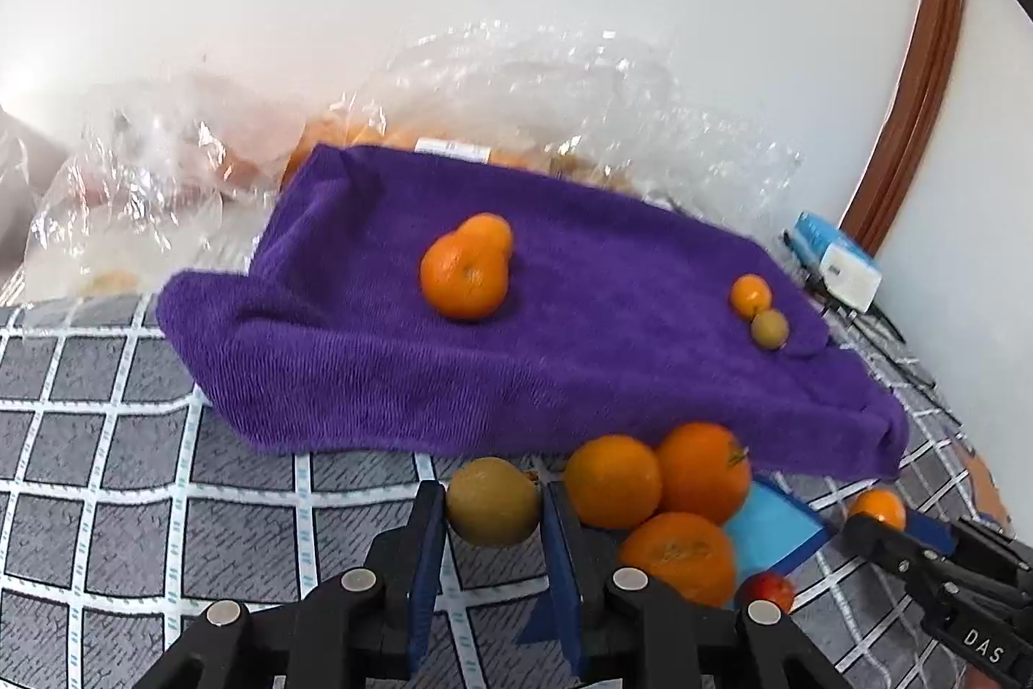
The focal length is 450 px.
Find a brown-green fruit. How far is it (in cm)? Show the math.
Location: (492, 501)
Endpoints: (494, 457), (494, 547)
Size in pixels = 547 - 457 = 90 px
Real size ≈ 2.4 cm
Depth = focal length × real size / size in pixels = 450 × 2.4 / 90 = 12.0 cm
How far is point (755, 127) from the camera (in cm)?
41.6
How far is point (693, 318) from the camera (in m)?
0.263
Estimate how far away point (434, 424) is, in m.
0.147
